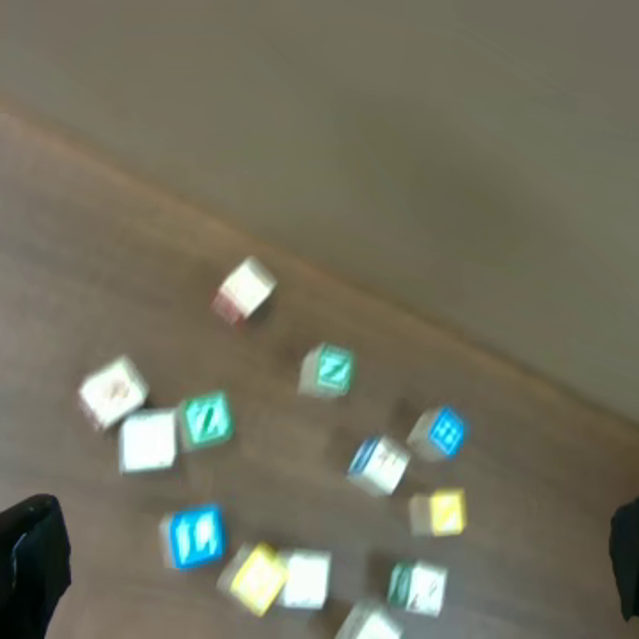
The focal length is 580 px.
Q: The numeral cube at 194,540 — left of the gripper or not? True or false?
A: True
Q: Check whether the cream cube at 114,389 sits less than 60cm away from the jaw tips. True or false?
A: True
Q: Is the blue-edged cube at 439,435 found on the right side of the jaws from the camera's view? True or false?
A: True
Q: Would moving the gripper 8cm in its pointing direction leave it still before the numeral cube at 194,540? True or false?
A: True
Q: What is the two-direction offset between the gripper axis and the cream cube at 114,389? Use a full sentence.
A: To center the cream cube at 114,389 on the tool axis, the gripper moves 15.0cm to the left and 12.8cm down.
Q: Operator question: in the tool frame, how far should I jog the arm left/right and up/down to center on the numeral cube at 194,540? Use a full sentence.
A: The alignment correction needed for the numeral cube at 194,540 in the gripper frame is 9.8cm to the left and 20.9cm down.
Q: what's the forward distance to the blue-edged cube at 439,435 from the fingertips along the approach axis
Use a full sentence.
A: The approach depth from the fingertips to the blue-edged cube at 439,435 is about 31.2cm.
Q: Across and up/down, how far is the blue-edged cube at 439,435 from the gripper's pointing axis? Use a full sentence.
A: In the gripper's frame, pointing the fingers straight at the blue-edged cube at 439,435 calls for a shift of 7.2cm to the right and 22.0cm down.
